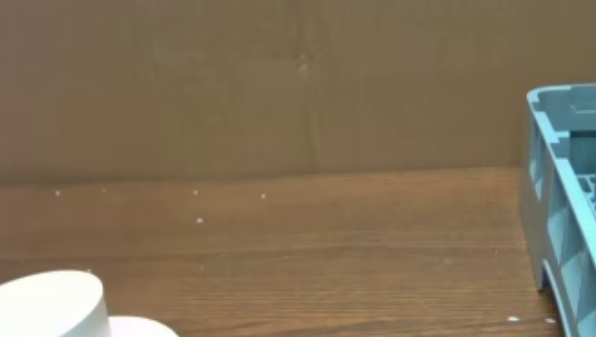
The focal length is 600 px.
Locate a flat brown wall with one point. (282, 13)
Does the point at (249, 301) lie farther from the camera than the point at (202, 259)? no
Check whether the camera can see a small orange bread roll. no
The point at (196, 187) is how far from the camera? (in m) Its depth is about 0.681 m.
